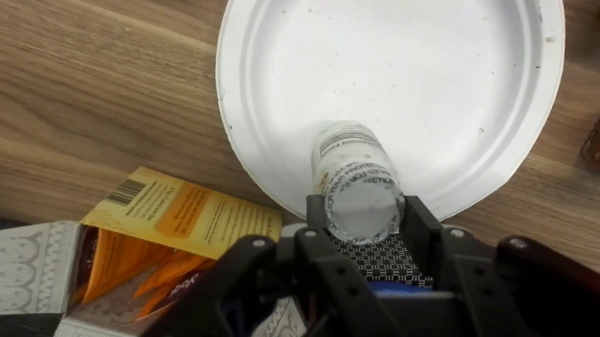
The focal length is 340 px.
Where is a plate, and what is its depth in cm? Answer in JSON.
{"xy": [398, 61], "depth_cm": 23.1}
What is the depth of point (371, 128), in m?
0.25
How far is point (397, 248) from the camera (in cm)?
24.1
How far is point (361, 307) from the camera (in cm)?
8.2
